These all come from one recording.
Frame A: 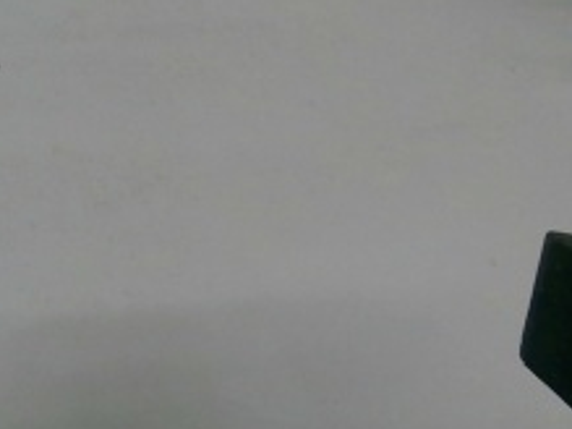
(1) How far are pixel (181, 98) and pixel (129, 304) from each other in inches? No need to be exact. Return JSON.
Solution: {"result_in": 4}
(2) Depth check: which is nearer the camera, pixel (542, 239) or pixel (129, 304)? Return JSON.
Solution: {"result": "pixel (129, 304)"}
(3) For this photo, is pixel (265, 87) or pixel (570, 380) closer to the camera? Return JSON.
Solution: {"result": "pixel (570, 380)"}
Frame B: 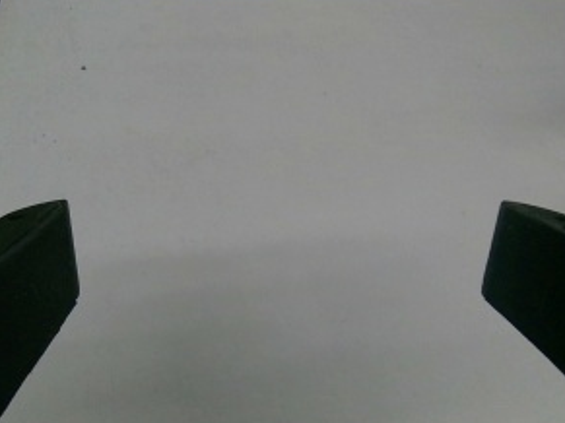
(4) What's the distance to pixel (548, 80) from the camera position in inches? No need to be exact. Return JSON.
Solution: {"result_in": 12}
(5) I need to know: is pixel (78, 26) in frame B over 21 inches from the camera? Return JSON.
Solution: {"result": false}
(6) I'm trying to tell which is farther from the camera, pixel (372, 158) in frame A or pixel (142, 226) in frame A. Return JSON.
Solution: {"result": "pixel (372, 158) in frame A"}
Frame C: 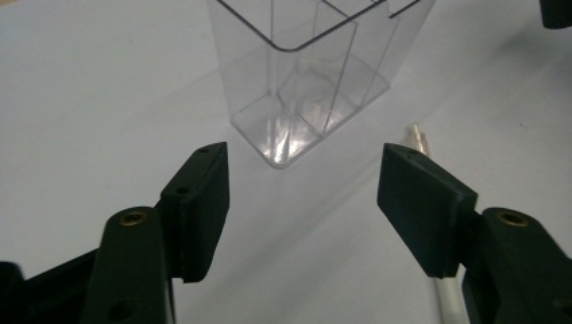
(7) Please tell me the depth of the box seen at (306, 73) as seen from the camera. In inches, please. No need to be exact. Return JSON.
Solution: {"result_in": 5}
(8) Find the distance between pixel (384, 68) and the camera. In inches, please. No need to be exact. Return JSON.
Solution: {"result_in": 8}
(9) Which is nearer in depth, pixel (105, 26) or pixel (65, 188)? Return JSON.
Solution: {"result": "pixel (65, 188)"}
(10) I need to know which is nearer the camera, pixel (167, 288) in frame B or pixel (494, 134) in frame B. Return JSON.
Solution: {"result": "pixel (167, 288) in frame B"}
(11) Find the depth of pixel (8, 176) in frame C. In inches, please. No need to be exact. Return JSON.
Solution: {"result_in": 8}
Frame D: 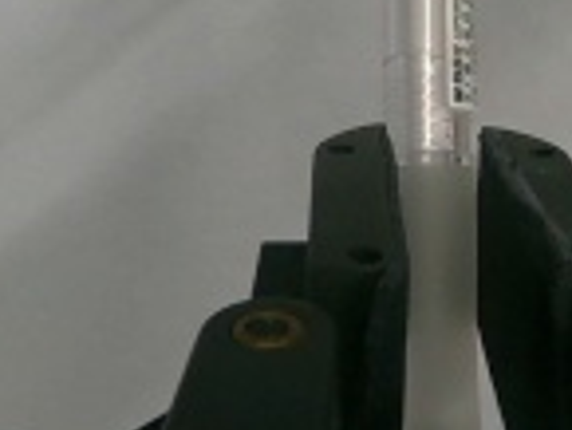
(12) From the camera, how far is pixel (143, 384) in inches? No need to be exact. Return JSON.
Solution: {"result_in": 6}
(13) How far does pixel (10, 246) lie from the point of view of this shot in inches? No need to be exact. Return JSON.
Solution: {"result_in": 6}
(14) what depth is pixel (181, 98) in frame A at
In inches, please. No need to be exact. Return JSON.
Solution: {"result_in": 10}
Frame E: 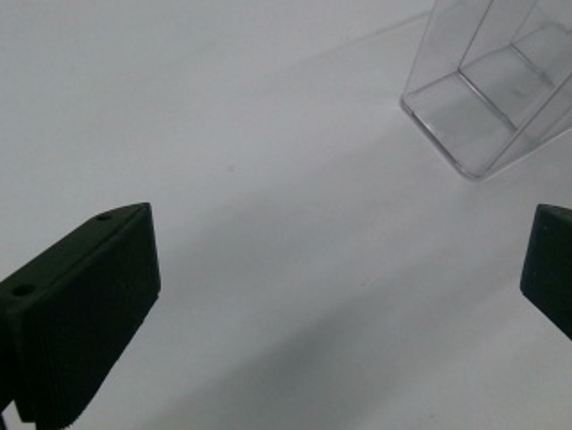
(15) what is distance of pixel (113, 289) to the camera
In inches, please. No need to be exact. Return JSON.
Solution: {"result_in": 3}
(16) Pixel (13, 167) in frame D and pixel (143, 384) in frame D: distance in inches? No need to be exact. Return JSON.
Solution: {"result_in": 2}
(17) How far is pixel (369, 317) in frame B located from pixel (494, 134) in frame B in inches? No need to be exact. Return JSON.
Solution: {"result_in": 6}
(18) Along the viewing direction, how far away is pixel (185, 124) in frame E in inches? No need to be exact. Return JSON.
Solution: {"result_in": 8}
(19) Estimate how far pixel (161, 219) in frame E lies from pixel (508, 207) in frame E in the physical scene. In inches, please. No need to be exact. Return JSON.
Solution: {"result_in": 6}
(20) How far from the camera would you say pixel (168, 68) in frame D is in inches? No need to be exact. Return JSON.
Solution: {"result_in": 6}
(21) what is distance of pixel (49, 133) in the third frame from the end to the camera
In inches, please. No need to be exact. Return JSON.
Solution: {"result_in": 8}
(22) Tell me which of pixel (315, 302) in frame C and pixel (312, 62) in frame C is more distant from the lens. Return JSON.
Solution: {"result": "pixel (315, 302) in frame C"}
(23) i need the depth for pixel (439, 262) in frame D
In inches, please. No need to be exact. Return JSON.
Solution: {"result_in": 4}
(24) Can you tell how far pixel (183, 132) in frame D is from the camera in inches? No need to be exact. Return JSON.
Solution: {"result_in": 6}
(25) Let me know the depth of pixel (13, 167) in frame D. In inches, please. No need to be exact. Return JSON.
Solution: {"result_in": 6}
